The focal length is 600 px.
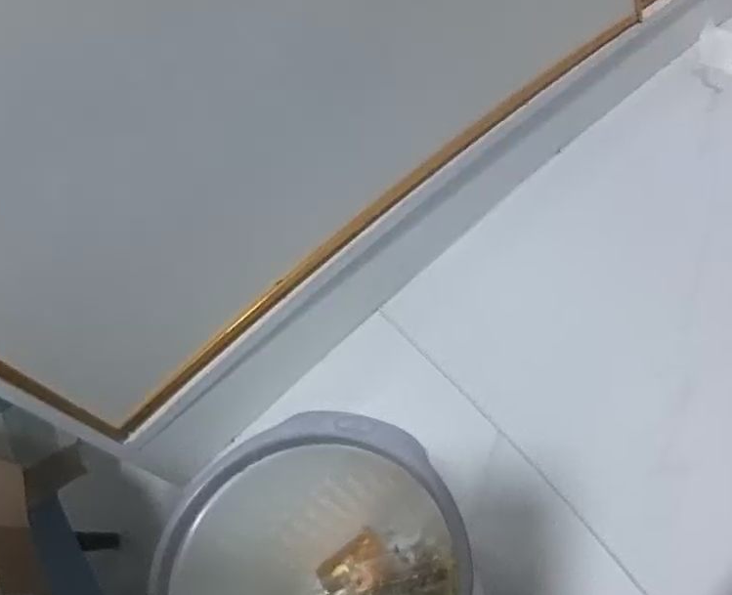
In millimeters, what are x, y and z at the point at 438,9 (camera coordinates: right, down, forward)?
(65, -235, 447)

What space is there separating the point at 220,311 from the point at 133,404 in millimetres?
116

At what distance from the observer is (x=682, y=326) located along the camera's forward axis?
0.527 metres

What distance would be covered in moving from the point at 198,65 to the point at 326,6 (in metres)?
0.101

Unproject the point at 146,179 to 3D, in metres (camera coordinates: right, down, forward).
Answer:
(-0.145, -0.085, 0.388)

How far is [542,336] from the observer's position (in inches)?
22.46

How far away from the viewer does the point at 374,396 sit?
0.595 meters

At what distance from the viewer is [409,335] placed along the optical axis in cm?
61.7

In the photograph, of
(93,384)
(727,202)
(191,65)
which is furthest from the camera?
(727,202)

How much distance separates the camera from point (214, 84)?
37.9 cm

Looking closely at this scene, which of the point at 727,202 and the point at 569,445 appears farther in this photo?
the point at 727,202

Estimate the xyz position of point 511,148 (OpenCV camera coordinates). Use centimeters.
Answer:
(15.2, -15.8, 60.5)

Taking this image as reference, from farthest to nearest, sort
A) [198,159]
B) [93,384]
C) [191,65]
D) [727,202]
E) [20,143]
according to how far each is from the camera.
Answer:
[727,202], [93,384], [198,159], [191,65], [20,143]

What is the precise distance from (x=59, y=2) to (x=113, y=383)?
1.030ft

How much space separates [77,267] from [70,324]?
5.1 cm

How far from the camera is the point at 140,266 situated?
42.5 centimetres

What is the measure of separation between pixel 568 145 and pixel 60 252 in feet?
1.828

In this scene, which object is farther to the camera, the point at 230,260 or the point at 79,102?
the point at 230,260

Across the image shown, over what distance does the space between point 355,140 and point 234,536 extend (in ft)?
1.041

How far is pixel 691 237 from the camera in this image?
573 millimetres

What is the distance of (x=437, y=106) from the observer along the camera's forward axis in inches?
20.12

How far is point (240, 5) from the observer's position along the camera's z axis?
35.4 cm

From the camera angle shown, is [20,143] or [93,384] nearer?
[20,143]
